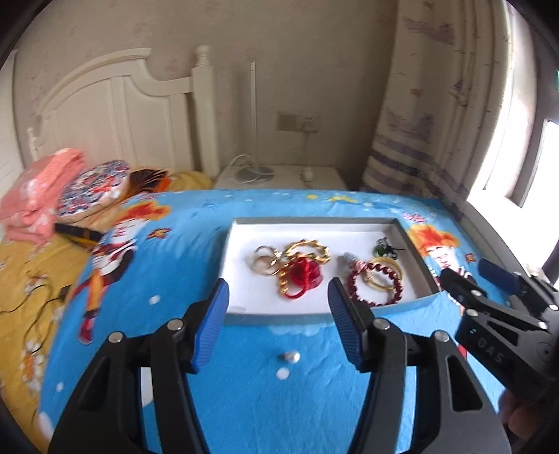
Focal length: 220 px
foreground pick, the point at (180, 353) vs the point at (303, 87) ... the point at (180, 353)
distance camera to the point at (389, 152) ... 61.4 cm
more distant: the point at (159, 124) or the point at (270, 261) ... the point at (159, 124)
the point at (448, 262) distance to camera ... 31.2 cm
estimated depth of the point at (217, 292) ... 9.9 cm
